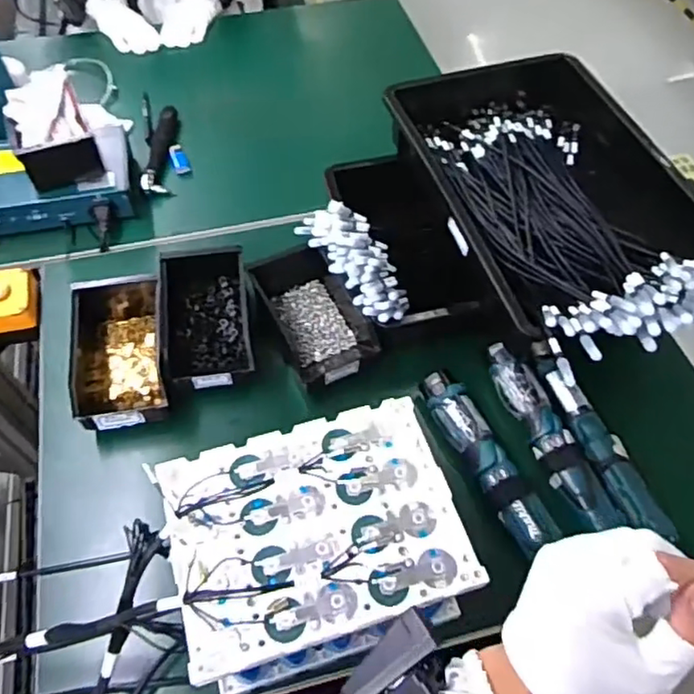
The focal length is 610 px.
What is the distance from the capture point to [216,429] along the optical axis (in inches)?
29.13

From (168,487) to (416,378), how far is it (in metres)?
0.348

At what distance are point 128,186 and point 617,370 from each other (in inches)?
28.21

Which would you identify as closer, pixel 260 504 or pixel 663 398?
pixel 260 504

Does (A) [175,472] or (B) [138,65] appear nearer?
(A) [175,472]

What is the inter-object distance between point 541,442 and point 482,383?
3.88 inches

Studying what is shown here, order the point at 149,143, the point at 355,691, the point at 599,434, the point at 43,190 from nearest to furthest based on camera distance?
the point at 355,691 → the point at 599,434 → the point at 43,190 → the point at 149,143

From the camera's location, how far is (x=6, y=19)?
127.4 centimetres

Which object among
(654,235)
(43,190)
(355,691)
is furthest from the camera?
(654,235)

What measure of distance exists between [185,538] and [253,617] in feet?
0.270

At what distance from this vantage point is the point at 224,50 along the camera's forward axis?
1.174 metres

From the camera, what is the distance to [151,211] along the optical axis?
0.908 metres

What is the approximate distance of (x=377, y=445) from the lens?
0.550 m

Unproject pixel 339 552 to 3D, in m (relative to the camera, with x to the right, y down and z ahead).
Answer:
(-0.006, 0.167, 0.496)

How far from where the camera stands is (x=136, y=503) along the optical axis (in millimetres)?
708

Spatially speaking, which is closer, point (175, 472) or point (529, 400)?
point (175, 472)

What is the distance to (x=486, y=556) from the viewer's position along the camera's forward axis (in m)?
0.661

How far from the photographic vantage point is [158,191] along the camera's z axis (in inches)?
36.31

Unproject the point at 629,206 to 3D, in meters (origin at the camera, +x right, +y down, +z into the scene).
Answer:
(0.703, -0.350, 1.530)

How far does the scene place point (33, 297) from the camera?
791 mm

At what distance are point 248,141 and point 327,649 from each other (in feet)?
2.593

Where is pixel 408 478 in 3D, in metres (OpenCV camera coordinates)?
(0.054, 0.115, 0.534)

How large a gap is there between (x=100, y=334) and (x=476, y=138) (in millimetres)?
575
